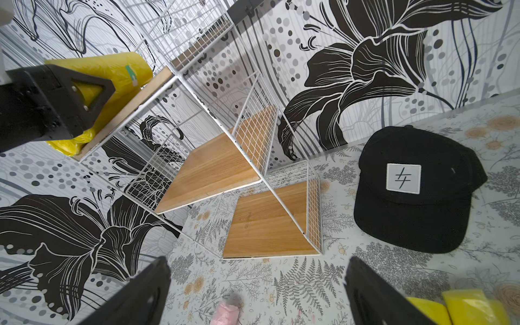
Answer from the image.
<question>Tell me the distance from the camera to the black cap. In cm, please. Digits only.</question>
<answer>31.9</answer>
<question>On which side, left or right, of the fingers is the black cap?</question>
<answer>right</answer>
